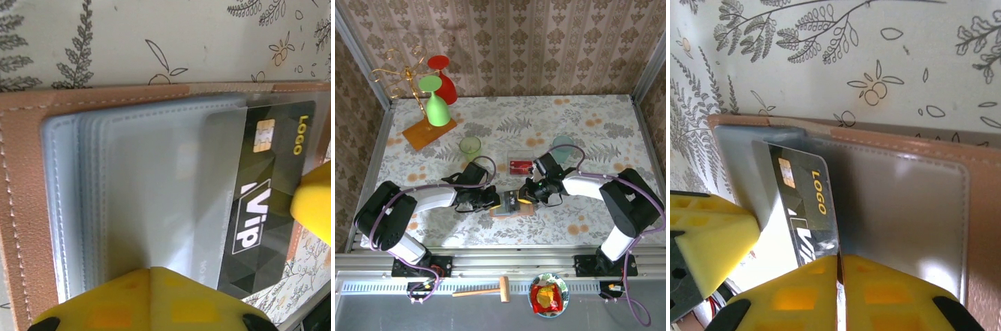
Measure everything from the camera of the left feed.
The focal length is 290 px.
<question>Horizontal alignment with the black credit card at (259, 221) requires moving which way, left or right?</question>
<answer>right</answer>
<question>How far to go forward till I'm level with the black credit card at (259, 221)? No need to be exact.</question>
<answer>approx. 3 cm</answer>
